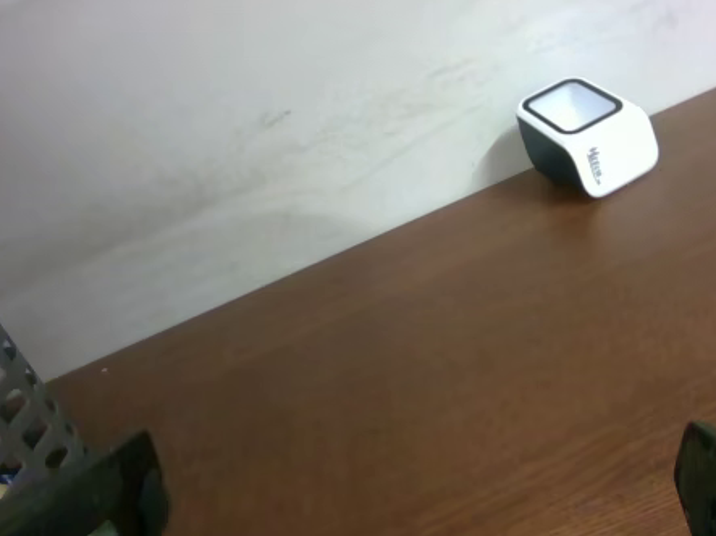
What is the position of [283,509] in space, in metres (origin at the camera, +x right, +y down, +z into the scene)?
(-0.047, 0.156, 0.345)

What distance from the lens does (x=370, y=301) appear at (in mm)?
522

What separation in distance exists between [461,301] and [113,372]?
1.410ft

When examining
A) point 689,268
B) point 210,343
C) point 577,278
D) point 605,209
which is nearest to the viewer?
point 689,268

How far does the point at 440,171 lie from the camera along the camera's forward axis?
620 millimetres

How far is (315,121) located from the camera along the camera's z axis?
1.933 ft

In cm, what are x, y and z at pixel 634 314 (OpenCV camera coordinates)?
(19.2, 3.2, 34.4)

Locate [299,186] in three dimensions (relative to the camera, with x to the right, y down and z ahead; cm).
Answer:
(-6.5, -9.4, 62.1)

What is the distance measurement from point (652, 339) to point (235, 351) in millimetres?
398

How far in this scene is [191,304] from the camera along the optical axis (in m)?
0.679

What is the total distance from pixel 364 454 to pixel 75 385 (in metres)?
0.459

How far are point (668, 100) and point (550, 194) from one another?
0.216 meters

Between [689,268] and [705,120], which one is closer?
[689,268]

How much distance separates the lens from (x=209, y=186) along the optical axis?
0.616 metres

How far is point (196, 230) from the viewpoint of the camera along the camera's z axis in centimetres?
63.7

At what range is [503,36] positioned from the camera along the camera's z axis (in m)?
0.557

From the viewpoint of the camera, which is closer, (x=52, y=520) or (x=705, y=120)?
(x=52, y=520)

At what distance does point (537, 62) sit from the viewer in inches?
22.45

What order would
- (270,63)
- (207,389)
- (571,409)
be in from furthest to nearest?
(270,63) → (207,389) → (571,409)

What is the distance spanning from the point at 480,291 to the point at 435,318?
47mm

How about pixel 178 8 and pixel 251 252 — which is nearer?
pixel 178 8

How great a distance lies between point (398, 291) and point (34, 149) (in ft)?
1.349

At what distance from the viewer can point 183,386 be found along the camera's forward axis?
0.545m
